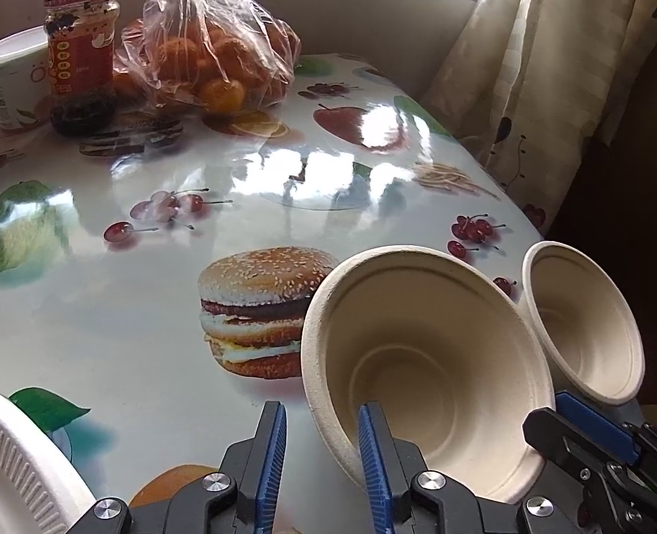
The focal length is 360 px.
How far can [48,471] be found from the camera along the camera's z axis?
0.268 feet

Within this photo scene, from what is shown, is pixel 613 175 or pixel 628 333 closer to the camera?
pixel 628 333

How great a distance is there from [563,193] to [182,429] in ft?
1.938

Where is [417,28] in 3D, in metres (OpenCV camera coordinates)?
(0.164, -0.452, 0.554)

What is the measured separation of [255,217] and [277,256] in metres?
0.036

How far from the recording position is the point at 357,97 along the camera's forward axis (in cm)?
41.5

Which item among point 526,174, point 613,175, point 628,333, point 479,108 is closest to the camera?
point 628,333

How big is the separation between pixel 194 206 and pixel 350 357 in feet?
0.471

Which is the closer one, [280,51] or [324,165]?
[324,165]

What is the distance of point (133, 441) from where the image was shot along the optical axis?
0.423 ft

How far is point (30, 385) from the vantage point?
0.410 feet

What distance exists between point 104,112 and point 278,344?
0.869 feet

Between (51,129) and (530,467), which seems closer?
(530,467)

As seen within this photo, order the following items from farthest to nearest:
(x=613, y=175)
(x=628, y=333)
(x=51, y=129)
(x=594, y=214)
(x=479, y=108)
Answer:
(x=594, y=214)
(x=613, y=175)
(x=479, y=108)
(x=51, y=129)
(x=628, y=333)

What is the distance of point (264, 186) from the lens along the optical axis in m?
0.260

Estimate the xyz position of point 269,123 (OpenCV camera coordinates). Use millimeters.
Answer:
(-55, -140, 326)

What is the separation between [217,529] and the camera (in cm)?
6.0

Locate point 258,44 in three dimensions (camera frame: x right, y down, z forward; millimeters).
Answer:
(-65, -220, 301)

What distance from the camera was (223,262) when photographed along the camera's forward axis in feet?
0.674

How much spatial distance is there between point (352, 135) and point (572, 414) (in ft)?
1.008

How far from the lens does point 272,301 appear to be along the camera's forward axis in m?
0.198

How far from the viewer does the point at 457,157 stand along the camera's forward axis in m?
0.376

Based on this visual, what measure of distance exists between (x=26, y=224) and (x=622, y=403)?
1.340 ft
